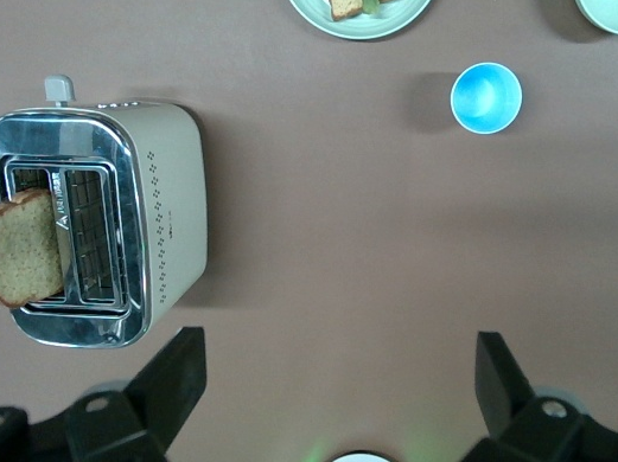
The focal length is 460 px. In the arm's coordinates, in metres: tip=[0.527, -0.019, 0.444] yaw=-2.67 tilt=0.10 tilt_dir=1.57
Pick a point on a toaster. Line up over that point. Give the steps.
Toaster: pixel (120, 165)
Where the gripper would land: (377, 170)
Offset right in the image ≈ -0.241 m
Offset up in the image ≈ 0.034 m
Image right, in the arm's axes = (cos(yaw), sin(yaw)) = (cos(-2.67), sin(-2.67)) = (-0.891, -0.454)
Image up, in the arm's axes = (-sin(yaw), cos(yaw)) = (0.454, -0.891)
Move = offset right × image right + offset up × image up = -0.241 × (-0.891, -0.454) + 0.034 × (0.454, -0.891) = (0.230, 0.079) m
Target = tip + move = (0.527, -0.019) + (0.230, 0.079) = (0.757, 0.060) m
Length of the move = √(0.230² + 0.079²) = 0.243 m
Lined up to begin with (within 0.02 m)? 0.243 ≥ 0.02, so no
